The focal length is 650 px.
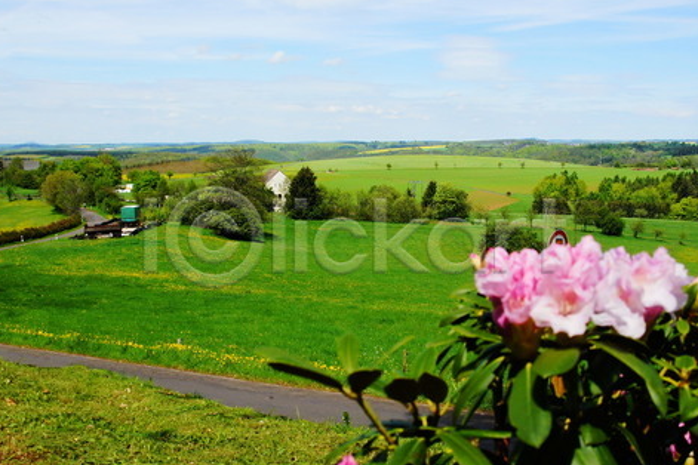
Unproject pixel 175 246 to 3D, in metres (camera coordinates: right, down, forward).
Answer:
(-12.41, 1.01, 46.56)

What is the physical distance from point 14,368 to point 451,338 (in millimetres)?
13336

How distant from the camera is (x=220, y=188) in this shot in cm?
5501

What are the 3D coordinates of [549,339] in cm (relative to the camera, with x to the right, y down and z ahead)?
(57, 30, 183)

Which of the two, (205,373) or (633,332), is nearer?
(633,332)

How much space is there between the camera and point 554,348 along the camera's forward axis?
5.85 feet

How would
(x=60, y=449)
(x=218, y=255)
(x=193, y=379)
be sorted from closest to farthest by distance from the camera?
(x=60, y=449) → (x=193, y=379) → (x=218, y=255)

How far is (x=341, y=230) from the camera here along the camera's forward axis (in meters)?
66.3

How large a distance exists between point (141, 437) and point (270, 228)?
54.4 m

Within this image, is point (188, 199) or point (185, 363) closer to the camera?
point (185, 363)

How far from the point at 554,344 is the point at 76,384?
12093 mm

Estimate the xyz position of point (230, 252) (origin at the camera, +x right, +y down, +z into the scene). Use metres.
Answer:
(-8.73, 1.48, 47.88)

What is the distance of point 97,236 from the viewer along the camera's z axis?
52.3 meters

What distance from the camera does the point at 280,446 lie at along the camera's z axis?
30.3 feet

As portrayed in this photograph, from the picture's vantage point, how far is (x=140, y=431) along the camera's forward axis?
918 cm

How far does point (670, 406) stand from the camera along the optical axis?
231 cm

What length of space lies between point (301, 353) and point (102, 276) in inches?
735

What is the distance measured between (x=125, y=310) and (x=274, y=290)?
1042 centimetres

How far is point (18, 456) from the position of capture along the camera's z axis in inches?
289

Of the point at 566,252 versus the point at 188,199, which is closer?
the point at 566,252

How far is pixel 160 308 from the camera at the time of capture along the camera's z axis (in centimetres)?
2799

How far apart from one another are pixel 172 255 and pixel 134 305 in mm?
15901

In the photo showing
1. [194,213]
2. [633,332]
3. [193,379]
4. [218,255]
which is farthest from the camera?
[194,213]
